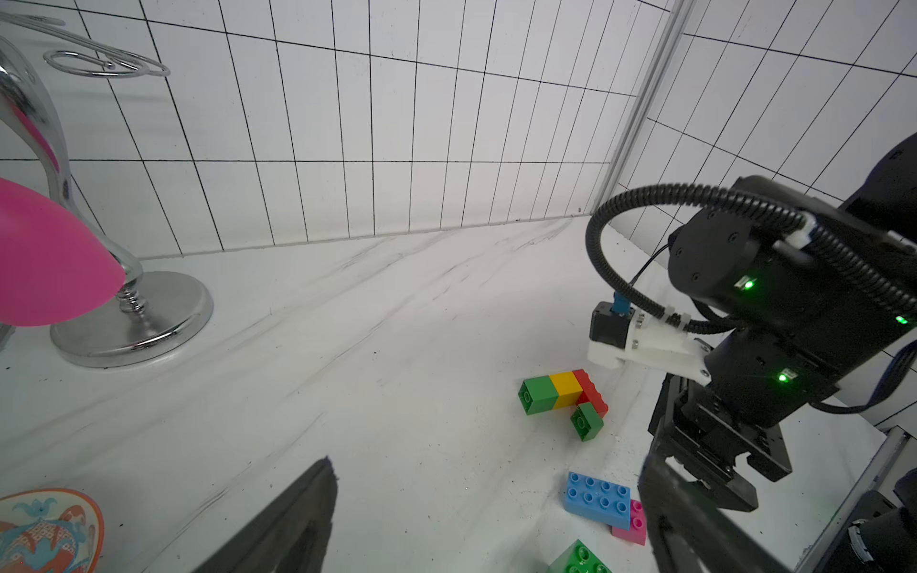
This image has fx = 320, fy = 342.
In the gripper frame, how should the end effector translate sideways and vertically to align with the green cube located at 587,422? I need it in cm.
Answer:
14.0 centimetres right, 23.0 centimetres down
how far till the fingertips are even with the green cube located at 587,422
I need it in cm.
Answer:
approx. 22.2 centimetres
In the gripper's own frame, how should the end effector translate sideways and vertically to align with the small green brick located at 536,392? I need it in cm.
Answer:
7.9 centimetres right, 20.7 centimetres down
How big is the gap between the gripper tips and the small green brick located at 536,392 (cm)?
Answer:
approx. 33.1 centimetres
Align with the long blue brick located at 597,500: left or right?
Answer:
right
